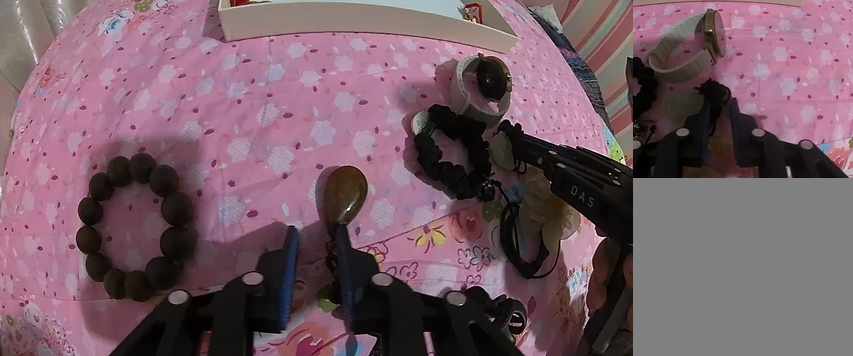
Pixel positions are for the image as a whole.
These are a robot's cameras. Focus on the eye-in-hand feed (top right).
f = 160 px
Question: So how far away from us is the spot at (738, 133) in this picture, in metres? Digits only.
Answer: 0.078

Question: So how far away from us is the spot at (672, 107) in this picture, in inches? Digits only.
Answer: 5.0

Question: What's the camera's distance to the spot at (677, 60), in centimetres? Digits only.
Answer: 14.4

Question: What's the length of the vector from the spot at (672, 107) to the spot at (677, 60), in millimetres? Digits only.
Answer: 48

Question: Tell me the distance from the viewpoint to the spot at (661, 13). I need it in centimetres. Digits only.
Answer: 16.0

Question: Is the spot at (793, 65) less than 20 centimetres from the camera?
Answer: Yes.

